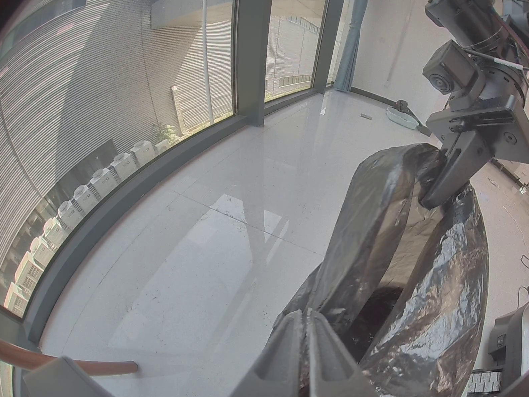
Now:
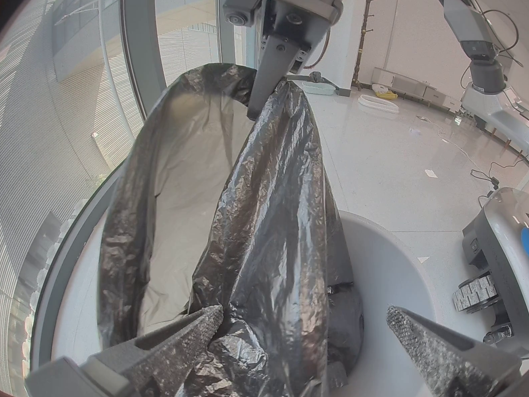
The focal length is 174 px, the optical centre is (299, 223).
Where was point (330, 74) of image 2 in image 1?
[417, 107]
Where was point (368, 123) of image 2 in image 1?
hidden
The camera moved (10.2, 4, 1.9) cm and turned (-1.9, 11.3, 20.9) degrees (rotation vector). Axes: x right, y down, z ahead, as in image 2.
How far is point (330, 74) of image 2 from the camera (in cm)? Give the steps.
In image 1: (417, 107)
Lens distortion: too large to triangulate
Depth by eye ~ 189.2 cm
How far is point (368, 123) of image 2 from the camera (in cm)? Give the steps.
In image 1: hidden, so can't triangulate
Depth by eye ~ 115.7 cm
